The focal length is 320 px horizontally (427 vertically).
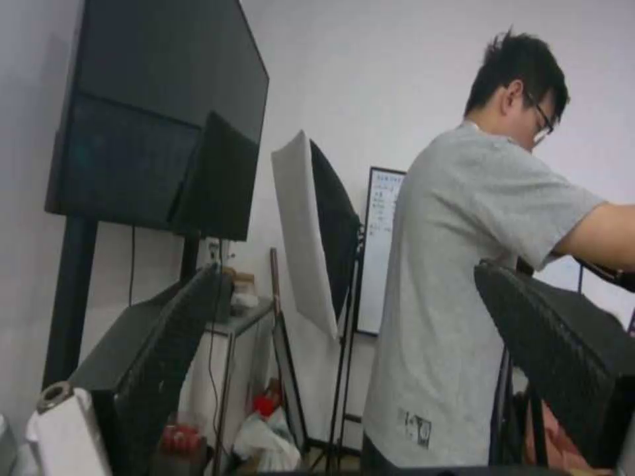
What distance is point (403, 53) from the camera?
2619 millimetres

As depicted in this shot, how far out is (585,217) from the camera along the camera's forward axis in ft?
2.04

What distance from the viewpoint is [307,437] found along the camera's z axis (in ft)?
8.10

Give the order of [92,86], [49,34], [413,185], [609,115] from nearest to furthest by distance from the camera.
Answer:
[92,86] < [49,34] < [413,185] < [609,115]

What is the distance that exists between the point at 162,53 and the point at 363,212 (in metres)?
2.07

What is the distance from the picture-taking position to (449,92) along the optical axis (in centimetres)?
258.0

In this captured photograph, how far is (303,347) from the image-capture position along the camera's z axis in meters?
2.72

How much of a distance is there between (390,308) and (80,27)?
2.573 ft

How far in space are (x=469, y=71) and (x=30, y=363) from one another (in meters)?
2.87

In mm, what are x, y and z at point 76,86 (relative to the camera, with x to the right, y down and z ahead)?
(-361, -172, 470)

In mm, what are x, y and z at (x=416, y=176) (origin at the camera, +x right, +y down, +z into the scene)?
(262, -131, 878)

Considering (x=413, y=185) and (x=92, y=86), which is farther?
(x=413, y=185)

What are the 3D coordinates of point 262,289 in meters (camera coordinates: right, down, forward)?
(-0.475, 0.303, 2.640)

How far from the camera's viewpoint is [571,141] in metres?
2.46

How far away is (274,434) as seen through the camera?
1955 millimetres

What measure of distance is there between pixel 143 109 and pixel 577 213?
858mm

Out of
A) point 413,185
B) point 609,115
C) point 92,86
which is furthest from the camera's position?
point 609,115

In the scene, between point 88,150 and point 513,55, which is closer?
point 88,150

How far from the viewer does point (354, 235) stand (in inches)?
64.08

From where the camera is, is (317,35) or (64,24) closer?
(64,24)

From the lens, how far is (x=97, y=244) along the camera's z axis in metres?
0.80

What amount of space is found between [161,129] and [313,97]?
213.7 centimetres

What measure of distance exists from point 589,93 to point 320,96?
2077mm
